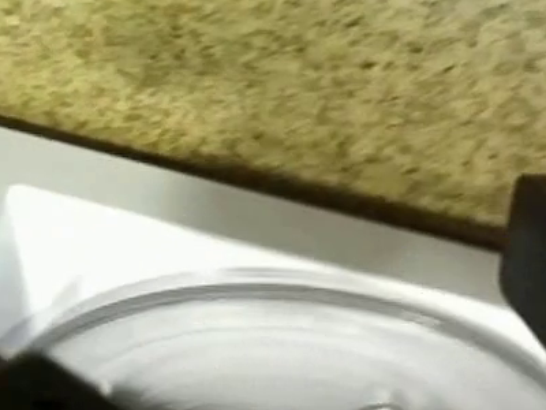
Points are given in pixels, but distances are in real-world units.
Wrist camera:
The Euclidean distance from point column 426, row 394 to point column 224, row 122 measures 162 mm.
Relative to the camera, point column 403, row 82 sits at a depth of 436 mm.
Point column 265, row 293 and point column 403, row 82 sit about 106 mm from each other.
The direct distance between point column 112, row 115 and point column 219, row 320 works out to 105 mm.
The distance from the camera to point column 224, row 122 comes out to 451 mm.
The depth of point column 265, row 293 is 442 mm.
